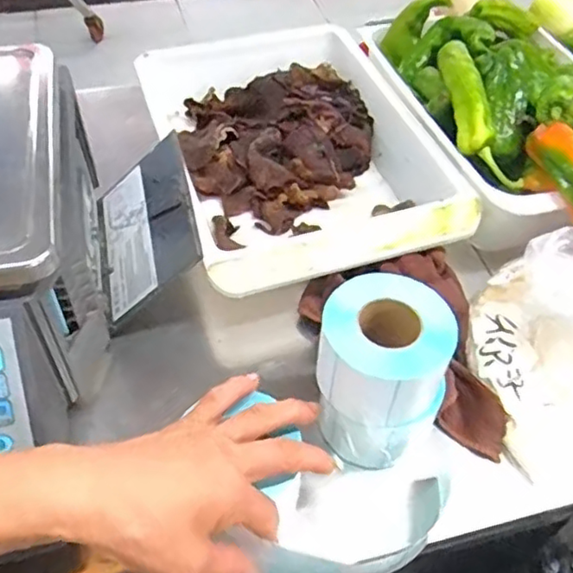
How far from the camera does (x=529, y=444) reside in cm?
46.3

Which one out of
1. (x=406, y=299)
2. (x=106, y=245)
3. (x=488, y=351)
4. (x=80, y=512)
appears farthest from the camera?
(x=106, y=245)

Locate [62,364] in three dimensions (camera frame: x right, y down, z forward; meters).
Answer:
(-0.159, 0.055, 0.443)

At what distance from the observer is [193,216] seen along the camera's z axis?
521 mm

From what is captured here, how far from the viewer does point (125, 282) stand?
539mm

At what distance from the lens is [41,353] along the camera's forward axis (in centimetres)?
40.9

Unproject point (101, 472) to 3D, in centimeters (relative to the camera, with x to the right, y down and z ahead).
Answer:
(-9.3, 9.3, 31.3)

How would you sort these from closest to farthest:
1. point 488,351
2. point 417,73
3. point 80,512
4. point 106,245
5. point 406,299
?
point 80,512
point 406,299
point 488,351
point 106,245
point 417,73

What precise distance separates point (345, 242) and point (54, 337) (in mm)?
238

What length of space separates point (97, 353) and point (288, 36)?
0.469m

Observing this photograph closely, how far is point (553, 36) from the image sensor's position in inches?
28.69

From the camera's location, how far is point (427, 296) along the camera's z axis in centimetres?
40.4

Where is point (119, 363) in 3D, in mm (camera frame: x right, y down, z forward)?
(-142, 66, 531)

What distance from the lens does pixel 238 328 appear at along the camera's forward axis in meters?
0.544

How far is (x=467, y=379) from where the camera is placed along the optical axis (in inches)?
18.99

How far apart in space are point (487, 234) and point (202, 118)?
13.72 inches

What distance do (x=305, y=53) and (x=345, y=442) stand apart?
0.509 meters

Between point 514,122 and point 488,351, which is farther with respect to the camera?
point 514,122

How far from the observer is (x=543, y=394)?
472 millimetres

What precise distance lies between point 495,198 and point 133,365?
0.351 metres

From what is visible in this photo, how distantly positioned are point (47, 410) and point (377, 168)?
0.436 metres

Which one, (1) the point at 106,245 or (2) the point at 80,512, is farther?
(1) the point at 106,245

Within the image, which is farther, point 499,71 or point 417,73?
point 417,73
